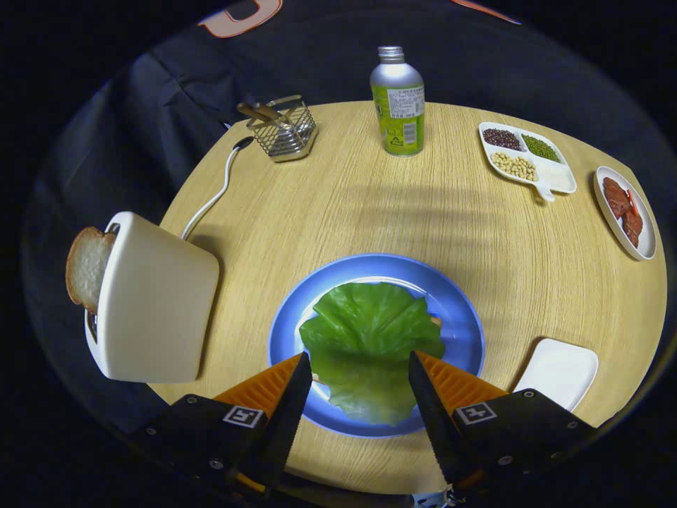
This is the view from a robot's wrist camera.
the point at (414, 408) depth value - 6.4 in
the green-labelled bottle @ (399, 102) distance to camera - 8.1 in
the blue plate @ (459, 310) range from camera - 7.1 in
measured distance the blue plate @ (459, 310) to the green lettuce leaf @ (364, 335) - 3.6 in
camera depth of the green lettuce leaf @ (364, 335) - 7.7 in
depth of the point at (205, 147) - 28.7 in
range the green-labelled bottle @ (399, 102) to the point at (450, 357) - 12.4 in
